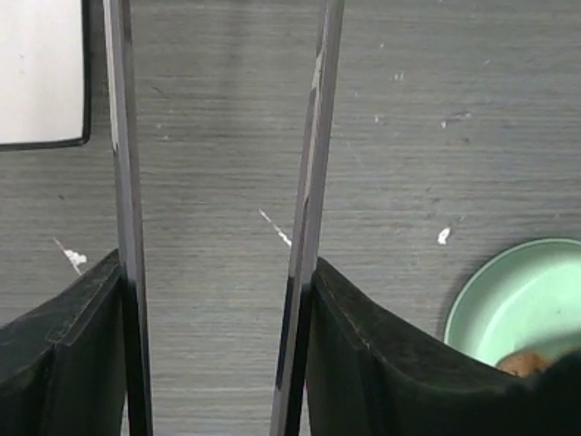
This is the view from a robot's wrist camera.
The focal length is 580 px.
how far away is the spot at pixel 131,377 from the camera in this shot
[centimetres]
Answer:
I'd say 13.1 cm.
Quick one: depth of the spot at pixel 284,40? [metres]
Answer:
I'd say 0.279 m.
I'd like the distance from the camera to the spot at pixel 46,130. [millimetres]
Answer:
Approximately 246 mm.
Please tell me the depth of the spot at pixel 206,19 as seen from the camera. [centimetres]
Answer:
It's about 27.1 cm away.
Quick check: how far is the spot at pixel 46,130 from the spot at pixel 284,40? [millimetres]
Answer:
Best guess: 120 mm.
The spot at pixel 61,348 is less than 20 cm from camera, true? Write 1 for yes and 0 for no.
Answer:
1
